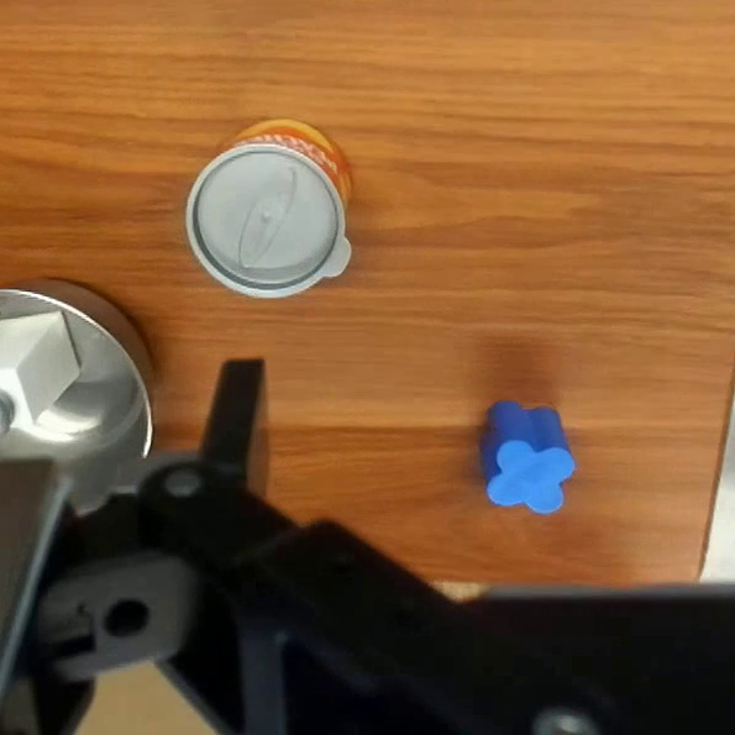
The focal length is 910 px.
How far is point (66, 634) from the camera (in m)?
0.107
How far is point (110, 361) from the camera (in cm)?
45.5
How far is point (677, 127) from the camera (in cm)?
40.1
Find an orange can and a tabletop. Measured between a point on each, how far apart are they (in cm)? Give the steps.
Orange can: pixel (267, 221), depth ≈ 37.8 cm
Tabletop: pixel (503, 31), depth ≈ 39.1 cm
Difference across the image ≈ 13.0 cm
Depth difference = 39.1 - 37.8 = 1.3 cm
Total distance = √(difference across the image² + depth difference²) = √(13.0² + 1.3²) = 13.1 cm
